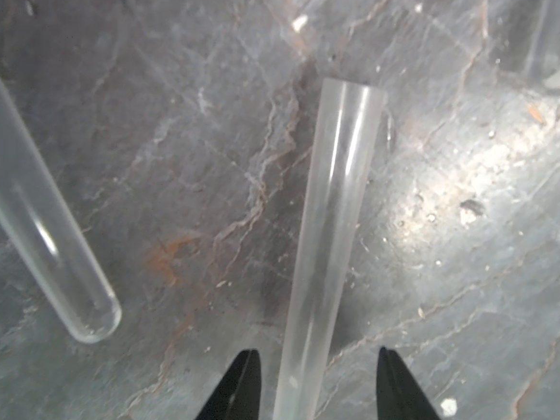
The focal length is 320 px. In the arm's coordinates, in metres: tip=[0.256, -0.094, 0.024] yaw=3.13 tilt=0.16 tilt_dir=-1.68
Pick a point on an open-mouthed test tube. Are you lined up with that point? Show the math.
Open-mouthed test tube: at (324, 259)
Spot straight below the gripper: (316, 334)
Offset right in the image ≈ 0.003 m
Offset up in the image ≈ 0.027 m
Image right, in the arm's axes = (cos(yaw), sin(yaw)) = (cos(3.13), sin(3.13)) = (-1.000, 0.012)
Image up, in the arm's axes = (-sin(yaw), cos(yaw)) = (-0.012, -1.000)
Move = offset right * image right + offset up * image up = 0.003 * (-1.000, 0.012) + 0.027 * (-0.012, -1.000) = (-0.003, -0.027) m
New position = tip + move = (0.256, -0.094) + (-0.003, -0.027) = (0.253, -0.121) m
Length of the move = sqrt((-0.003)^2 + (-0.027)^2) = 0.027 m
Lined up (within 0.02 m)? 0.027 >= 0.02, so no
